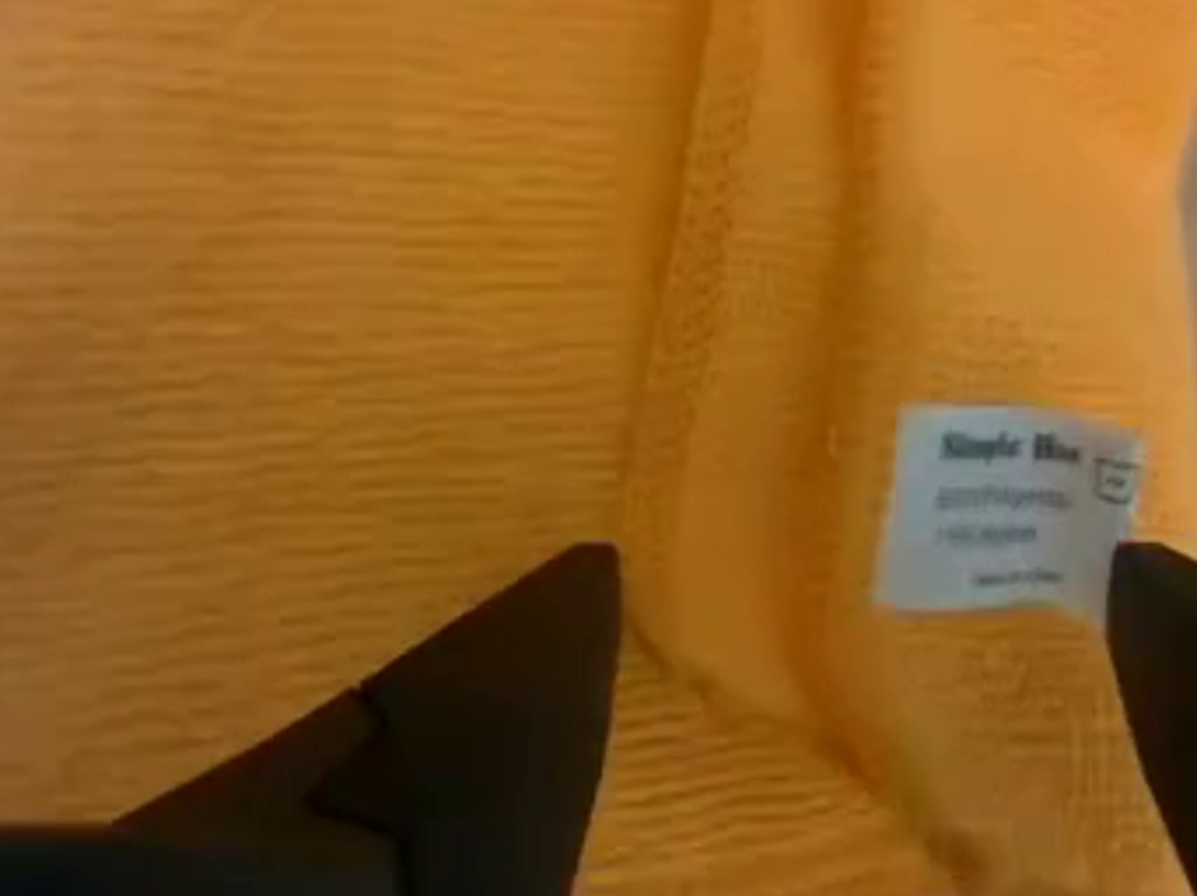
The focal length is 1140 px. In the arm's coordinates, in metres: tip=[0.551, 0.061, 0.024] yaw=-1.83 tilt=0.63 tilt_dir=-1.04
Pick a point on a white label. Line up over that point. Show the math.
White label: at (1013, 512)
Where the gripper would land: (857, 582)
Gap right in the image ≈ 0.016 m
Gap up in the image ≈ 0.007 m
Image right, in the arm's axes = (cos(yaw), sin(yaw)) = (cos(-1.83), sin(-1.83)) = (-0.256, -0.967)
Image up, in the arm's axes = (-sin(yaw), cos(yaw)) = (0.967, -0.256)
Move = gap right × image right + gap up × image up = 0.016 × (-0.256, -0.967) + 0.007 × (0.967, -0.256) = (0.003, -0.017) m
Target = tip + move = (0.551, 0.061) + (0.003, -0.017) = (0.554, 0.044) m
Length of the move = √(0.003² + (-0.017)²) = 0.017 m
Already lined up (within 0.02 m)? 0.017 < 0.02, so yes
